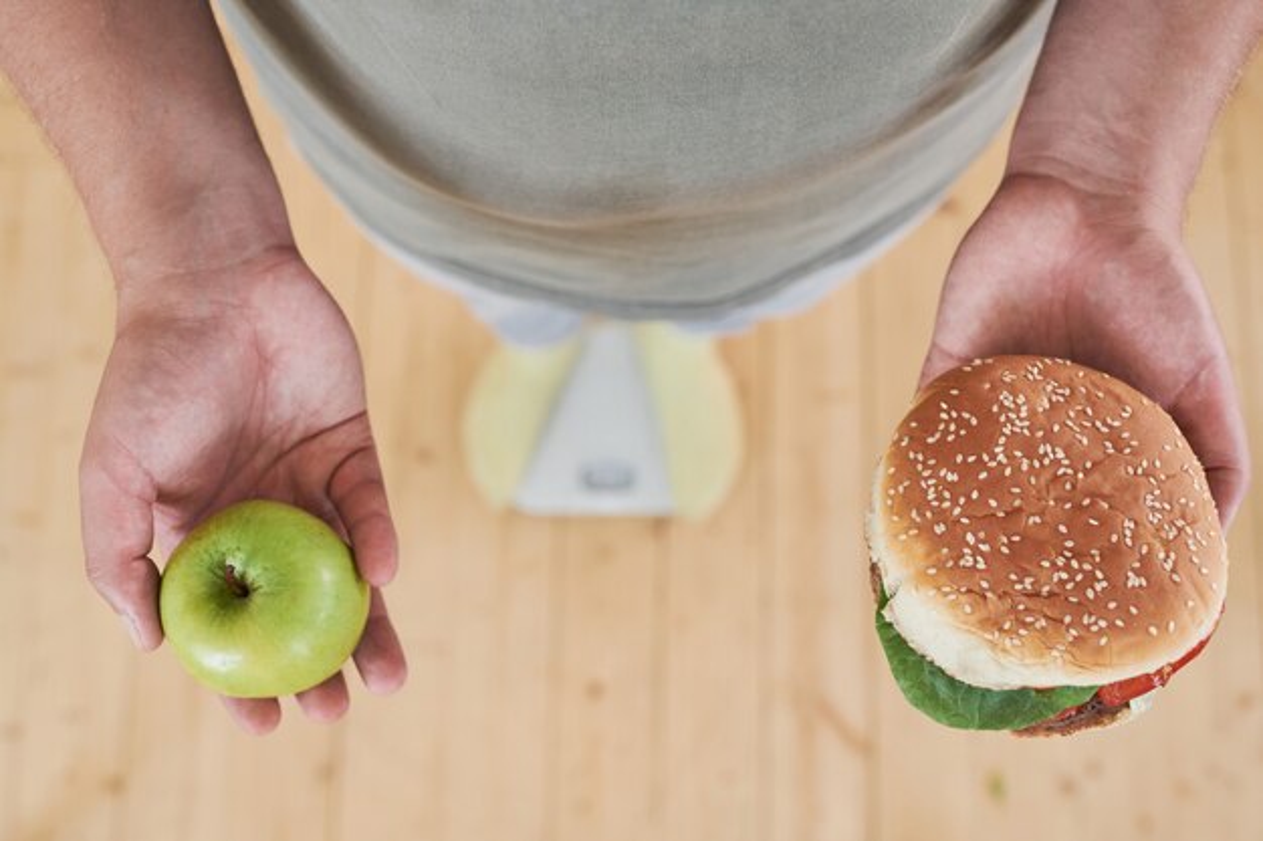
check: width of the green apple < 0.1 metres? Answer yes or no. yes
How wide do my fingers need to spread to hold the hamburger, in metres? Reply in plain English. In reality, the hamburger is 0.118 metres wide.
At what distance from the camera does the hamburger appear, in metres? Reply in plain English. In this image, the depth of the hamburger is roughly 0.696 metres.
